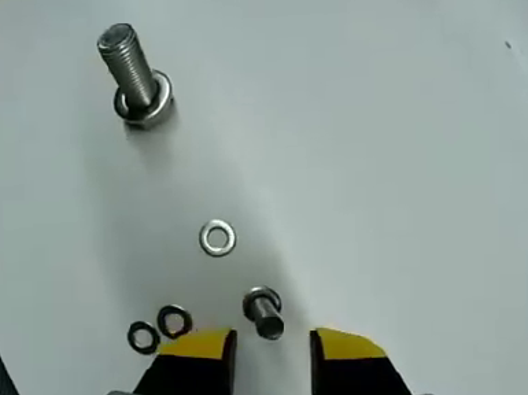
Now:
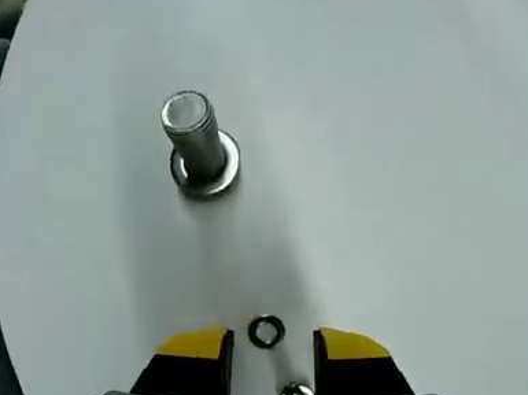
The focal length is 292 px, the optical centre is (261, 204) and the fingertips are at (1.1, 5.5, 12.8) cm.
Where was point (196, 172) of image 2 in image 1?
[135, 103]
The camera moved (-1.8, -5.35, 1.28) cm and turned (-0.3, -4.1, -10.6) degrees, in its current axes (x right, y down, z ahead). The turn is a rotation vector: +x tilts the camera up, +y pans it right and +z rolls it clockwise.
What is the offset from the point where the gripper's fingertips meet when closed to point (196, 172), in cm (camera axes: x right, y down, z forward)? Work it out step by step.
Match in image 1: (135, 103)
Lens distortion: too large to triangulate
Depth by eye ≈ 13.5 cm
Right of the camera = (x - centre x) · depth / focal length = (196 - 261) · 13.5 / 292 = -3.0 cm
Down from the camera = (y - centre y) · depth / focal length = (172 - 204) · 13.5 / 292 = -1.5 cm
From the fingertips = (right, down, depth) - fingertips = (-3.0, -1.5, 13.5) - (1.1, 5.5, 12.8) = (-4.1, -7.0, 0.7) cm
Between the fingers? no
